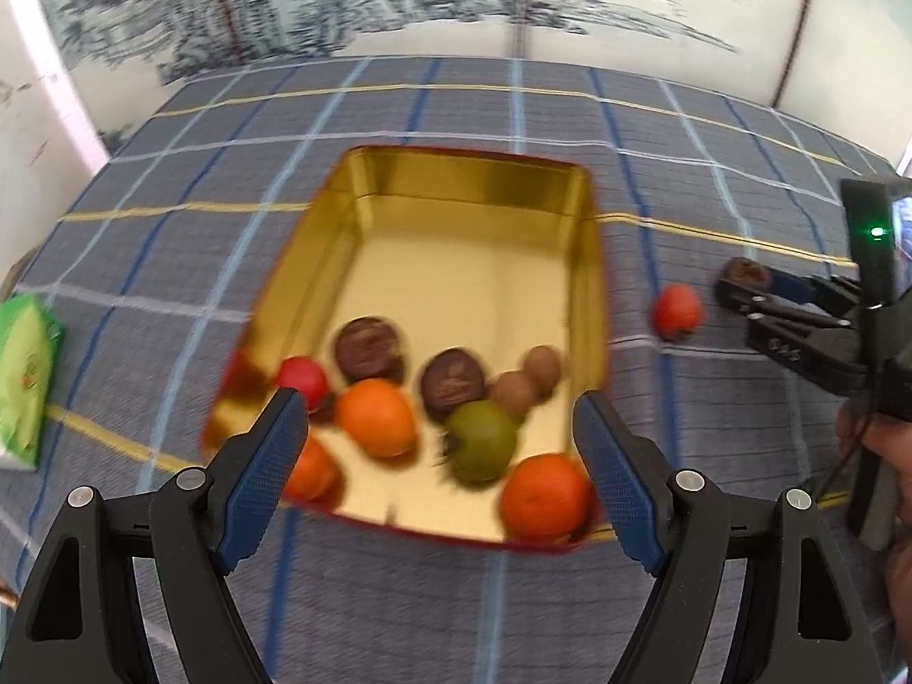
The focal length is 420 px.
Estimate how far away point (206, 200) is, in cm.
34.3
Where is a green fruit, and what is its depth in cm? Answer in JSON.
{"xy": [480, 433], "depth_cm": 17.5}
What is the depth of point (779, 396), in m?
0.200
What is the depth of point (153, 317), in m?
0.262
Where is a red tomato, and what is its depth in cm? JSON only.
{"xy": [677, 313], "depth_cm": 21.9}
